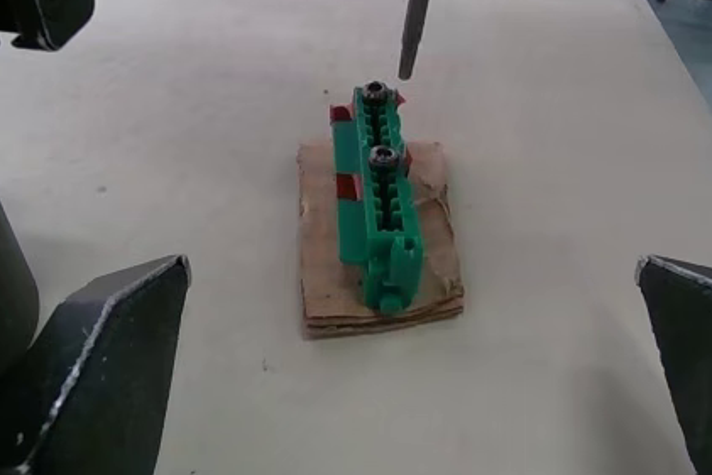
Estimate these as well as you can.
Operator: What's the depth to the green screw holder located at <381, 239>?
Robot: 10.5 centimetres
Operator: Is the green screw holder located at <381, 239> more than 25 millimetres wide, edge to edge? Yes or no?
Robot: no
